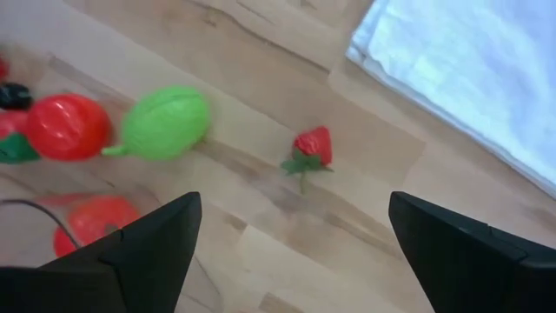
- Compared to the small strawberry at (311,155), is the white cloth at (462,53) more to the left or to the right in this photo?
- right
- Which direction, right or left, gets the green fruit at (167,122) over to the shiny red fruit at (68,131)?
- left
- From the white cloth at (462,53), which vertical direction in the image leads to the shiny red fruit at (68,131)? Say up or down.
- down
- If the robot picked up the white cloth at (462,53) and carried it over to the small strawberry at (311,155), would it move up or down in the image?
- down
